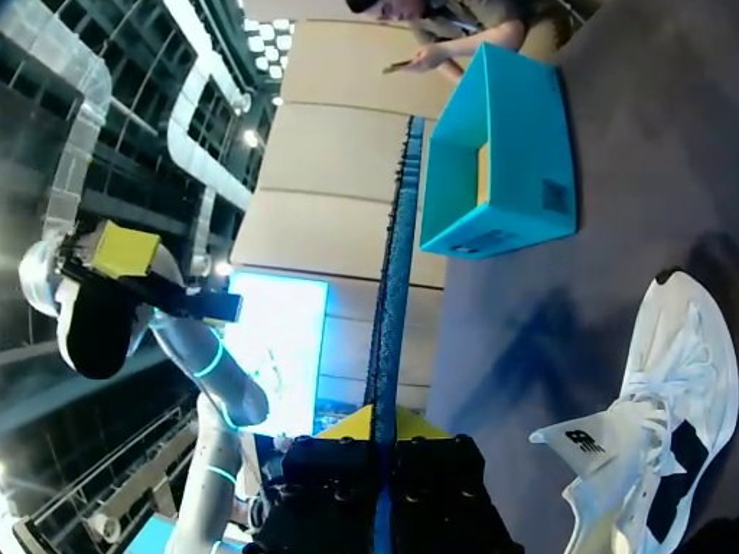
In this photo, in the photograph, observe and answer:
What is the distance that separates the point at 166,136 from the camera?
3700 millimetres

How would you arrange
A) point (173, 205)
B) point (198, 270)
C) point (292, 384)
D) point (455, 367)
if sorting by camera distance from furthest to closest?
point (198, 270) > point (173, 205) > point (292, 384) > point (455, 367)

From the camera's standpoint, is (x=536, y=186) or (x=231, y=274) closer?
(x=536, y=186)

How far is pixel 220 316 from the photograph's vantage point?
8.13 inches

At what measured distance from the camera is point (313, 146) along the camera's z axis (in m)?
2.21

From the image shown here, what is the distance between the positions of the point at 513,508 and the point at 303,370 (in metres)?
1.60

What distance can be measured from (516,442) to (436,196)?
0.55 metres

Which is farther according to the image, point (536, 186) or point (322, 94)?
point (322, 94)

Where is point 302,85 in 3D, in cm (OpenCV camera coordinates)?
(-57.5, -160.5, 214.2)

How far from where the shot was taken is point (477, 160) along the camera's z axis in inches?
27.64

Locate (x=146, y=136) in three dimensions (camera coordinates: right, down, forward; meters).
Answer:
(-3.567, -2.298, 3.496)

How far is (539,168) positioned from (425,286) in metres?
1.73

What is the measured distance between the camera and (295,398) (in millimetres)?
1757

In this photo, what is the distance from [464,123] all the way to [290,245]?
159.4 centimetres

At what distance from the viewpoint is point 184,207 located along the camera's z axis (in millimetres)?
5246

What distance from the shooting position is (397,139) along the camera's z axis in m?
2.25

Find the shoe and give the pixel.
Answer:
(653, 403)

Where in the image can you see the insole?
[399,244]

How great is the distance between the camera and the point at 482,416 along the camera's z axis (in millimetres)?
524
